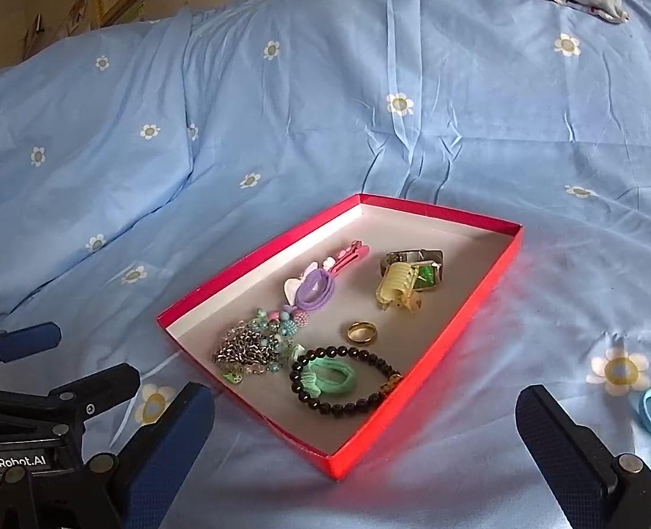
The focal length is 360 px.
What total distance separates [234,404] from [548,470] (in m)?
0.20

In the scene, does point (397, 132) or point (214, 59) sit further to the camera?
point (214, 59)

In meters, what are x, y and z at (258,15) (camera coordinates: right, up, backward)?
(-0.168, 0.570, -0.682)

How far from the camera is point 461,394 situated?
0.629ft

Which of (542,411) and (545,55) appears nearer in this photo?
(542,411)

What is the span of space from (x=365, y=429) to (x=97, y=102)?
3.138 feet

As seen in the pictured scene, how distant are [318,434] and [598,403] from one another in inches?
6.65

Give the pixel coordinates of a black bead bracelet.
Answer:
[355,407]

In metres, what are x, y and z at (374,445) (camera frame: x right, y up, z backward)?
(0.025, -0.098, -0.177)

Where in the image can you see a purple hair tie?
[317, 289]

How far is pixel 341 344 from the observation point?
0.862 ft

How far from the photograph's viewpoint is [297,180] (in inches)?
25.43

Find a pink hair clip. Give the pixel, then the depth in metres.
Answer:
[347, 254], 0.351 metres

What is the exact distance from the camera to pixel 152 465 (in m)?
0.07

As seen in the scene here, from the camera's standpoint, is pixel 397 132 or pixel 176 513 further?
pixel 397 132

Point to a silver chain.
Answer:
[240, 350]

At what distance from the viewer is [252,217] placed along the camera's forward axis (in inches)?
21.65

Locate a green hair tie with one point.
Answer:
[332, 378]

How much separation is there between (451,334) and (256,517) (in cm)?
16.3

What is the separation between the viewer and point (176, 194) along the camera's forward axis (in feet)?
2.63

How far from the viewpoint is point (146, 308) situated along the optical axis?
40.6cm

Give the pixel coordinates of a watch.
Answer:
(423, 269)

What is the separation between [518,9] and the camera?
451 millimetres
